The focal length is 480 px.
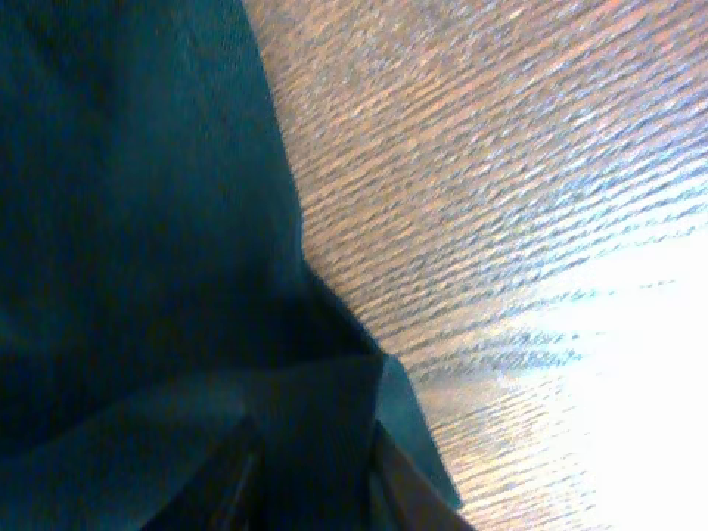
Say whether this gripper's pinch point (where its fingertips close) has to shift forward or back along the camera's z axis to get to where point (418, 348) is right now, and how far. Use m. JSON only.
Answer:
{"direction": "forward", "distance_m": 0.035}

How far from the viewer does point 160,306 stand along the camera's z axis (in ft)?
0.435

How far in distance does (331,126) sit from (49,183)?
82 mm

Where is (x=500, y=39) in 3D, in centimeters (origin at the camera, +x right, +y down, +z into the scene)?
(3.4, -5.3, 11.5)

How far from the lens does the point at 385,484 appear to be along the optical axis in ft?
0.218

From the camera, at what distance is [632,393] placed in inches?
4.95

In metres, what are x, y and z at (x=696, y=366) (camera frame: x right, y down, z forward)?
(0.082, 0.024, 0.123)

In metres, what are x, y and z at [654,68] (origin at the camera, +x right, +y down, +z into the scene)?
(0.067, -0.044, 0.113)

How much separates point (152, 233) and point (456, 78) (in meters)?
0.089

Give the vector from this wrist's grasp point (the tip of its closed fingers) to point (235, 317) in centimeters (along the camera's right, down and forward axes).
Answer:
(-2.4, -2.0, 3.7)

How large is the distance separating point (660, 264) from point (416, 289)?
0.187 ft

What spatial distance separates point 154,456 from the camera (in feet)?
0.457

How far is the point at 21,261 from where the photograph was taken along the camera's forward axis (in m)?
0.133

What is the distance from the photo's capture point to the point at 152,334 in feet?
0.441

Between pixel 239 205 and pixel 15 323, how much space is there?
0.268 feet

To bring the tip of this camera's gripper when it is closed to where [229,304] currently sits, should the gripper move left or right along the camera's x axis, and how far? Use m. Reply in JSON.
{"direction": "left", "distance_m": 0.025}

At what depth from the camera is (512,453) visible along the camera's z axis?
13.2 cm

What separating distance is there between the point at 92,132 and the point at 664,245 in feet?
0.484

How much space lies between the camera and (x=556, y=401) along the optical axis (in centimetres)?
12.8

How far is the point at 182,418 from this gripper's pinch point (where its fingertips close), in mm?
60

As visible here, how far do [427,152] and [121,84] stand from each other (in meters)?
0.081

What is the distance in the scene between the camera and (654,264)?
12.0cm
